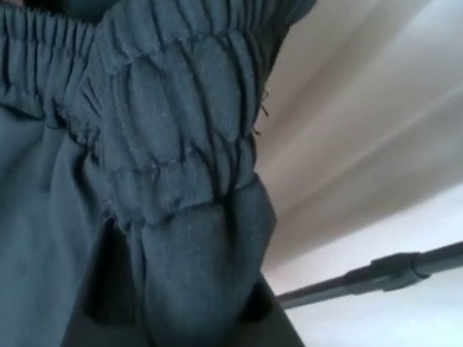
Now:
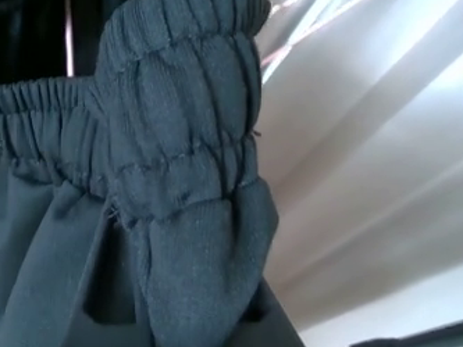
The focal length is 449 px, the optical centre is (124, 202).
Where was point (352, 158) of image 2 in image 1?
[380, 58]
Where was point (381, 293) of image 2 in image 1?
[410, 202]
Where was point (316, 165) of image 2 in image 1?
[340, 69]
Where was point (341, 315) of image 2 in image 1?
[367, 227]
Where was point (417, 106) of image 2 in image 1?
out of view
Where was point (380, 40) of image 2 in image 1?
out of view
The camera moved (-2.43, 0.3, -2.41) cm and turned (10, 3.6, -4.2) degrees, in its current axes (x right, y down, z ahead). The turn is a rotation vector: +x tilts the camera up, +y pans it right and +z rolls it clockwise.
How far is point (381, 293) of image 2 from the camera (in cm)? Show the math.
Same point in image 1: (410, 202)
Lens distortion: small
Without the rotation = (410, 202) rotated by (-10, -3.6, 4.2) degrees = (373, 299)
Shift in x = 373 − 381 = -8 px, too small to triangulate
Estimated depth ≈ 70.2 cm
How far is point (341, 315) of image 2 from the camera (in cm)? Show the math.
Same point in image 1: (367, 227)
Lens distortion: small
Without the rotation = (367, 227) rotated by (-10, -3.6, 4.2) degrees = (333, 322)
Shift in x = 333 − 341 = -8 px, too small to triangulate
Estimated depth ≈ 79.9 cm
